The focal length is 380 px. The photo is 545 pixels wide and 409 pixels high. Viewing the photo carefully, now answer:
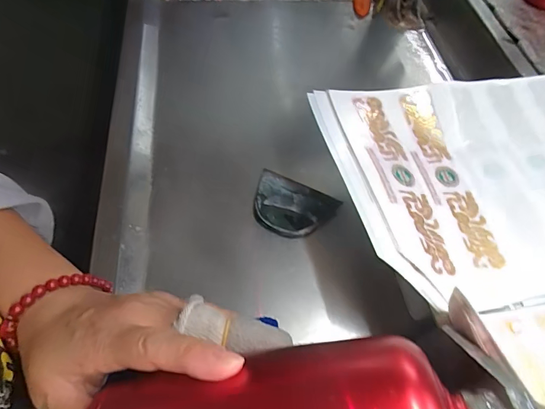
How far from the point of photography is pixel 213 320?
219 millimetres

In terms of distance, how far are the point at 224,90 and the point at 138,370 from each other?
20.14 inches

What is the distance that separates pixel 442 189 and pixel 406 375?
7.75 inches

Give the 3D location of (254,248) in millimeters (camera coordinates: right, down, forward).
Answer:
(-16, 39, 347)

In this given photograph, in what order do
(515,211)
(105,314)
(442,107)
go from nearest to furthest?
(105,314) → (515,211) → (442,107)

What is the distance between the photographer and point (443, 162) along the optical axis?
13.31 inches

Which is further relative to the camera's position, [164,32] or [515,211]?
[164,32]

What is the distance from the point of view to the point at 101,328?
21.1 cm

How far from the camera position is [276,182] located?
0.380m

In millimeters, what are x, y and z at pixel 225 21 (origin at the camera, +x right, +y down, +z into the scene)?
(-66, -260, 551)

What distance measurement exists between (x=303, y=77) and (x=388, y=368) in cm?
54.9

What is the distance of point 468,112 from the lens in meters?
0.360

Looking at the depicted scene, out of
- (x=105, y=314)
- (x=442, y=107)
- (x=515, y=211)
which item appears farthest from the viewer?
(x=442, y=107)

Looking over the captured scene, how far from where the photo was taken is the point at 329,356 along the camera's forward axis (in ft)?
0.589

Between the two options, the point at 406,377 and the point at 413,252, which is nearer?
the point at 406,377

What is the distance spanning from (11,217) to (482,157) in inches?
15.99

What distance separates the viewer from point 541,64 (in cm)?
49.6

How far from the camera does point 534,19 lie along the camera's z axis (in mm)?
544

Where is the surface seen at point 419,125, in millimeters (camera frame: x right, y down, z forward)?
(136, -73, 348)

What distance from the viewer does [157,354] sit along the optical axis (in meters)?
0.184

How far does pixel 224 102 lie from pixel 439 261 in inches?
19.01

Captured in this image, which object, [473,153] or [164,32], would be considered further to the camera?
[164,32]

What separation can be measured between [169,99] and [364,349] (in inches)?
24.47
